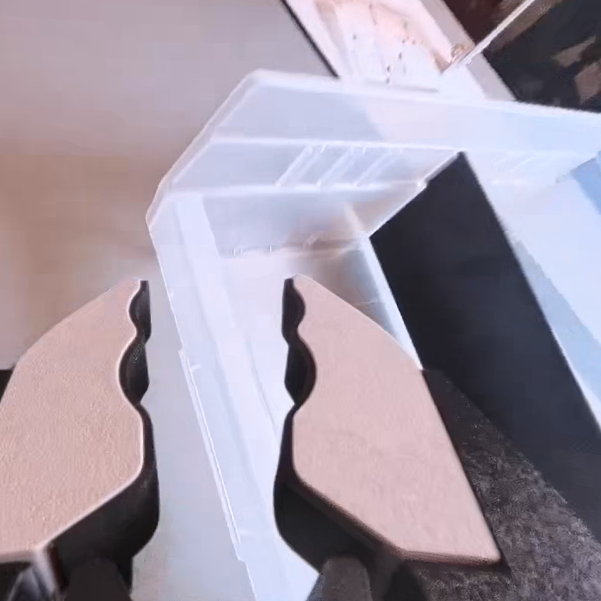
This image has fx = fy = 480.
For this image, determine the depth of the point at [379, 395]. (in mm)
90mm.

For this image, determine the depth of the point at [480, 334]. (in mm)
261mm.

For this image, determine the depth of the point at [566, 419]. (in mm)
231mm.

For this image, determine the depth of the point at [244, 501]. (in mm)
163mm.

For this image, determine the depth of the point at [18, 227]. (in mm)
192mm.

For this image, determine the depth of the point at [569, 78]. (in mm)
1984mm.

